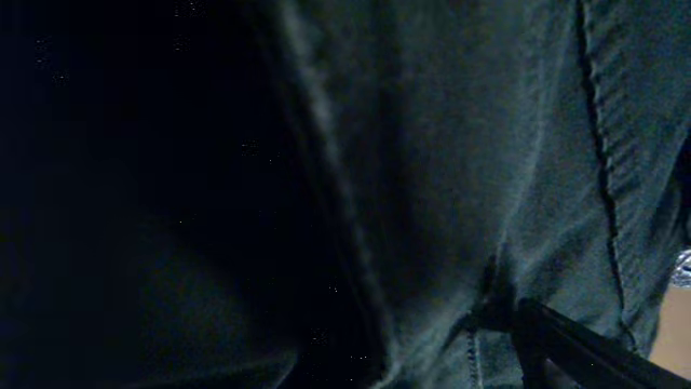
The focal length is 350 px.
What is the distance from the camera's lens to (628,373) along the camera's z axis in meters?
0.06

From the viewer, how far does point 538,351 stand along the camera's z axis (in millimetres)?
84

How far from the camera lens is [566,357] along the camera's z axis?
2.88 inches

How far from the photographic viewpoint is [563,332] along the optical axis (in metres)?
0.07
